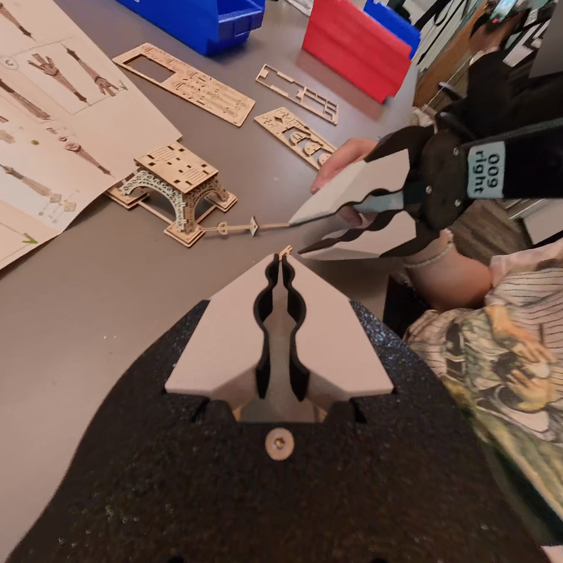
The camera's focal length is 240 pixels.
Find which of the thin wooden spire stick at 240,227 and the red bin at 356,52 lies farther from the camera.
The red bin is the more distant one.
Tell me the distance between the grey table at 91,304 and pixel 541,457. (Unit: meters) Round it.
Roughly 0.34 m in a straight line.
Report the depth value at pixel 250,35. (Unit: meters) Round it.
Looks like 0.52 m.
i need the depth for the grey table at 91,304
(Unit: meters) Round it.
Roughly 0.16 m from the viewpoint.
